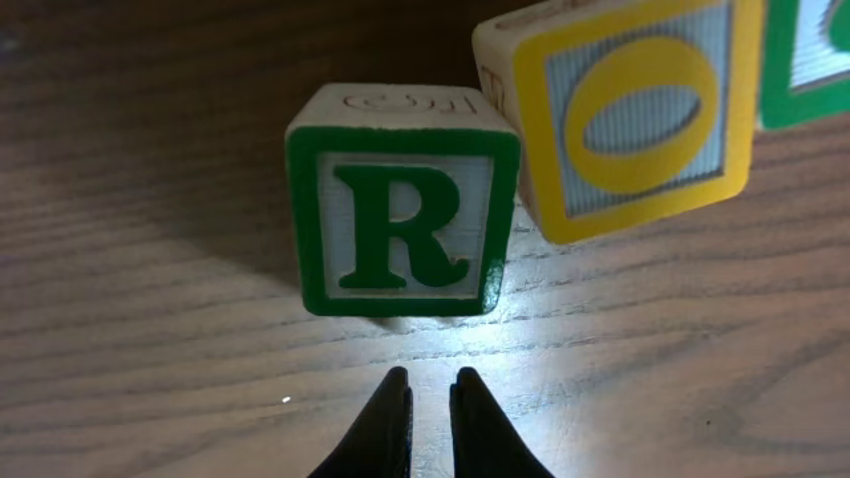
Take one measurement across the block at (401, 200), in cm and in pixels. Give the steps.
Actual span ≈ 2.9 cm
Edge pixels: (292, 198), (513, 204)
Apparent span = sqrt((513 - 292)^2 + (204 - 198)^2) = 221 px
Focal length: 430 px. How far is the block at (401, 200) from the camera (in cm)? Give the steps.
Depth = focal length * actual span / apparent span = 430 * 2.9 / 221 = 5.6 cm
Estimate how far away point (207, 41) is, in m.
0.073
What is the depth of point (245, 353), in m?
0.106
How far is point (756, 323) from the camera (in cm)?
11.4
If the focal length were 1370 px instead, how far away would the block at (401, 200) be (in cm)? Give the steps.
Depth = focal length * actual span / apparent span = 1370 * 2.9 / 221 = 18.0 cm
